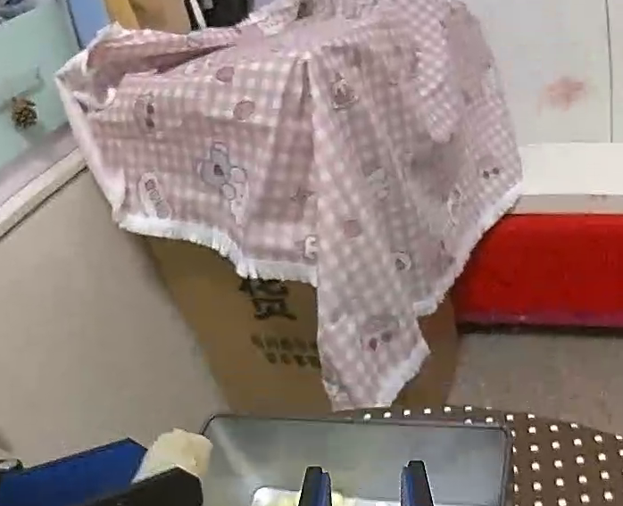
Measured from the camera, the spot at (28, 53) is 0.880 meters away.
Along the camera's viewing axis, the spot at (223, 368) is 1.164 meters out.
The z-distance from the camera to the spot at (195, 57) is 1.006 meters.
